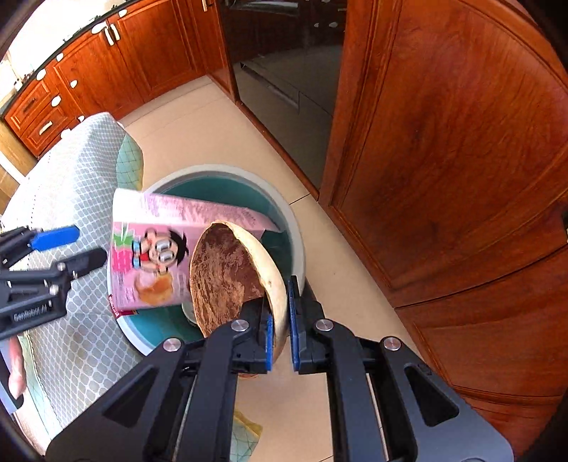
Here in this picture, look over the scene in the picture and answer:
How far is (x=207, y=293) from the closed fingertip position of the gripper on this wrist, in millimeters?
59

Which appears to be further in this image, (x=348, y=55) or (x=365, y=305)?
(x=365, y=305)

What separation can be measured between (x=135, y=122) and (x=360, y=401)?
144.8 centimetres

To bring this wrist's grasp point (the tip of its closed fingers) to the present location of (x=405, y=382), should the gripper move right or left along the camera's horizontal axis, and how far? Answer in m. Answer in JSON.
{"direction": "right", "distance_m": 0.035}

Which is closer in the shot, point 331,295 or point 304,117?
point 304,117

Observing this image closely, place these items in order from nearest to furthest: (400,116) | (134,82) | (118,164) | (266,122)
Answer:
1. (400,116)
2. (118,164)
3. (266,122)
4. (134,82)

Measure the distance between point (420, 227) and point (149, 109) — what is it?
1402 millimetres

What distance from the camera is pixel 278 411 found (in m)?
0.456

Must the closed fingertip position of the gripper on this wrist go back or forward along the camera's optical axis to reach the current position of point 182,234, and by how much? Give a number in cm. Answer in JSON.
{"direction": "forward", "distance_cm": 3.7}

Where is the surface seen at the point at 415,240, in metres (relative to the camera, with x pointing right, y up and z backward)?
(0.223, -0.018, -0.310)

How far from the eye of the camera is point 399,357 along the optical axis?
0.176 feet

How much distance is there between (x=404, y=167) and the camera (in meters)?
0.262

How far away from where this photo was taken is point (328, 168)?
0.457 meters

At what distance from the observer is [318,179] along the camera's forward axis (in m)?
0.554

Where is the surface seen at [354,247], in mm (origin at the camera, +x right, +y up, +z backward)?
(191, -48, -544)

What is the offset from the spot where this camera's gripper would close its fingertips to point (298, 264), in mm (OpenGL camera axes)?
(15, 6, -62)

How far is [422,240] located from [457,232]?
77 millimetres

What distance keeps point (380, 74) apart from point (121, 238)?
324 mm

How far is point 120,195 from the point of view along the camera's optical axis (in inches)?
5.70

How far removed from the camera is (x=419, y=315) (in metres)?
0.378

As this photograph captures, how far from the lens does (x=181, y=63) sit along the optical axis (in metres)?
0.864

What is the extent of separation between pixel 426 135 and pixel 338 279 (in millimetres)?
461

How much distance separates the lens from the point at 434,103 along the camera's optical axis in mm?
162

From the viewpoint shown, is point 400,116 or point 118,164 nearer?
point 400,116

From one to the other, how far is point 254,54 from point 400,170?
48.3 cm

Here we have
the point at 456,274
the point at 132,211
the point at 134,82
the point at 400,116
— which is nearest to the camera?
the point at 132,211

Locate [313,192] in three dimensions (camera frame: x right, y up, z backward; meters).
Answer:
(0.096, 0.107, -0.621)
